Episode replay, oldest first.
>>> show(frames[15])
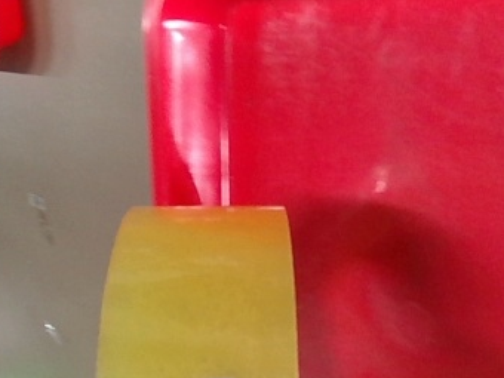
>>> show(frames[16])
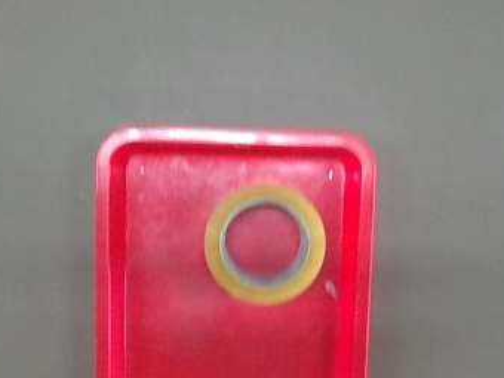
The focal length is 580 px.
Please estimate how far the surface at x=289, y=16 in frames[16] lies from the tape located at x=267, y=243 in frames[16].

0.223 metres.

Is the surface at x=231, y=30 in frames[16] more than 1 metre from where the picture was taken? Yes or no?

No.

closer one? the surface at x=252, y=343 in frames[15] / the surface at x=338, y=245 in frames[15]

The surface at x=252, y=343 in frames[15].

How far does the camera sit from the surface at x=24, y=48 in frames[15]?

0.459 metres.

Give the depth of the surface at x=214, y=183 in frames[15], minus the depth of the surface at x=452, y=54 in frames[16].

-0.299 metres.

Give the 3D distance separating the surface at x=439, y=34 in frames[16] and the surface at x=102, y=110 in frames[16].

0.338 metres.

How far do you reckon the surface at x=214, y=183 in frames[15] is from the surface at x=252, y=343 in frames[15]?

0.148 metres.

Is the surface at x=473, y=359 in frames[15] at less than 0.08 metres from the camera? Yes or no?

No.

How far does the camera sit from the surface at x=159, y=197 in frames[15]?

0.273 metres.

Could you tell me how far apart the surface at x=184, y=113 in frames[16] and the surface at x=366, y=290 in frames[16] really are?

0.248 metres.

